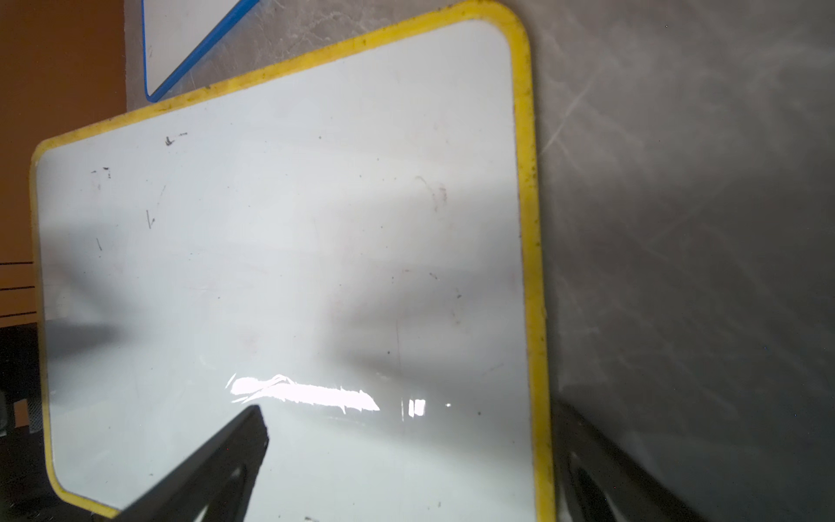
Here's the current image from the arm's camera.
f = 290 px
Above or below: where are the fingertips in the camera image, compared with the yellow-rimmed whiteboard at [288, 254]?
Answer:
In the camera image, the fingertips are below the yellow-rimmed whiteboard at [288, 254].
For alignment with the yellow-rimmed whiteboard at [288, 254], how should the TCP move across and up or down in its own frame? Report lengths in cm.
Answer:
It's 5.6 cm left and 2.9 cm up.
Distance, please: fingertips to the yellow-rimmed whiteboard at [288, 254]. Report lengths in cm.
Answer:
8.4 cm from the fingertips.
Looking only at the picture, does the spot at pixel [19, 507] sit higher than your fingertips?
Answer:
No.
